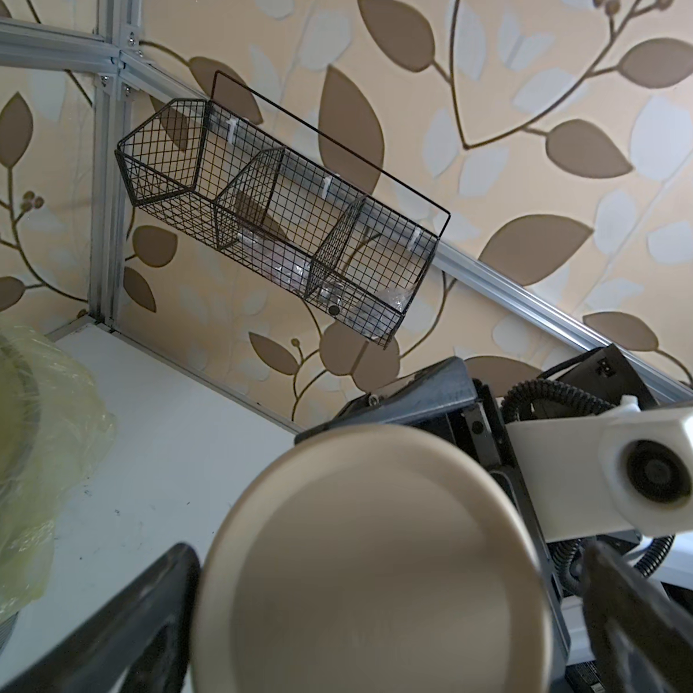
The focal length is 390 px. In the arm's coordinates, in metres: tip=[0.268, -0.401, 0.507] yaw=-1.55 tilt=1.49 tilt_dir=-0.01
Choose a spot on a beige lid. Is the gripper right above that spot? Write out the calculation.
Beige lid: at (373, 570)
Where the gripper would land: (392, 564)
Gap right in the picture ≈ -0.007 m
Gap up in the picture ≈ -0.007 m
Picture right, in the arm's axes = (cos(yaw), sin(yaw)) = (cos(-1.55), sin(-1.55)) = (0.021, -1.000)
Picture up, in the arm's axes = (-sin(yaw), cos(yaw)) = (1.000, 0.021)
Move = gap right * picture right + gap up * picture up = -0.007 * (0.021, -1.000) + (-0.007) * (1.000, 0.021) = (-0.007, 0.007) m
New position = tip + move = (0.268, -0.401) + (-0.007, 0.007) = (0.261, -0.394) m
Distance to move = sqrt((-0.007)^2 + 0.007^2) = 0.010 m
Lined up (within 0.02 m)? 0.010 < 0.02, so yes
